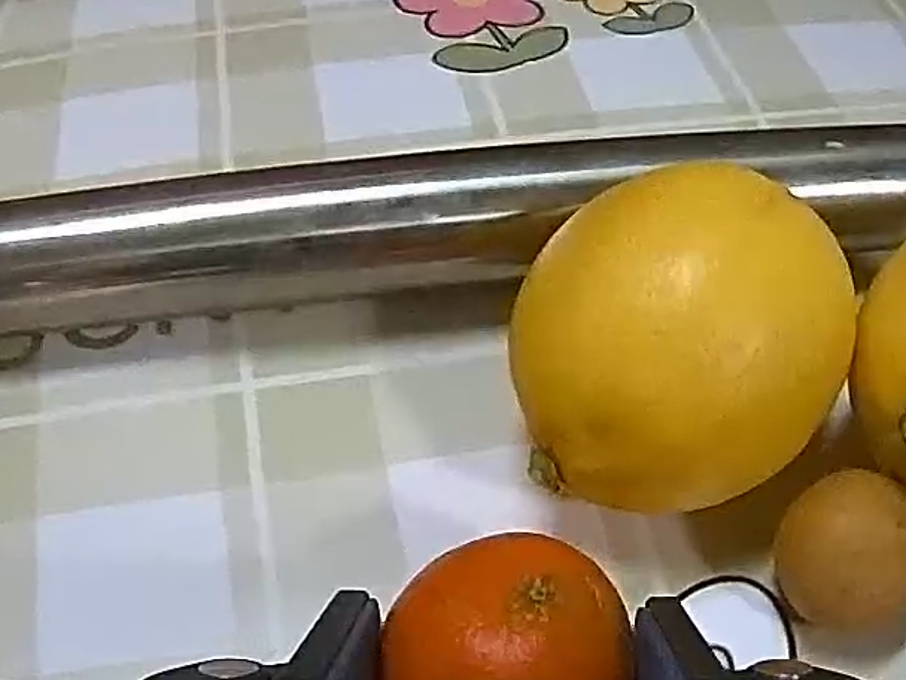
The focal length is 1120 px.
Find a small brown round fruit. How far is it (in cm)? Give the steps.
Position in the image: (848, 555)
Opposite edges: (850, 470), (850, 630)
Size in the image = 630 − 470 = 160 px
True size ≈ 2.7 cm
Distance = focal length × true size / size in the image = 1120 × 2.7 / 160 = 18.9 cm
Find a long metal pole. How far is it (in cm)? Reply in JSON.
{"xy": [376, 225], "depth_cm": 20.9}
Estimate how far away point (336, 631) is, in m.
0.137
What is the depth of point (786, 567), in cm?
17.8
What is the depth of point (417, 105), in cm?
26.9
